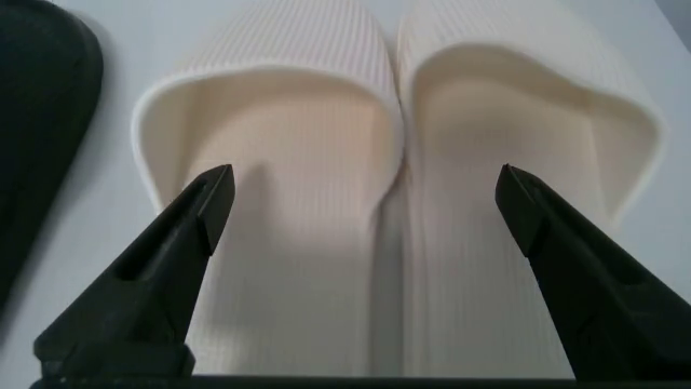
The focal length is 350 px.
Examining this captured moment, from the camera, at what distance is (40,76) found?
0.568 feet

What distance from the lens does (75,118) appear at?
0.576ft

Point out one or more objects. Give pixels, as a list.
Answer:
- white slippers [292, 108]

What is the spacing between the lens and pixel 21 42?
0.592 feet

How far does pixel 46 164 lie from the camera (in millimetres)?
160

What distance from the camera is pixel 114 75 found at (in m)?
0.20

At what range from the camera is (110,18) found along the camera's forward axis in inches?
8.71

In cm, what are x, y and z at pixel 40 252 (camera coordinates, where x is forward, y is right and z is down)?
(15.8, -13.8, 2.7)

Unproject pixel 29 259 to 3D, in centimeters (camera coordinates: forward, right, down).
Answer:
(15.4, -13.9, 3.0)

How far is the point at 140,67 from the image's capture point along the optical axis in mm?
206

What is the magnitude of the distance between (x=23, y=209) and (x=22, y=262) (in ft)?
0.08

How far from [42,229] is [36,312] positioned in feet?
0.12

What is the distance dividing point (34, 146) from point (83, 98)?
0.04 metres

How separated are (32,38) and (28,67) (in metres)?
0.02

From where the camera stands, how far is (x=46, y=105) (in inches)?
6.57
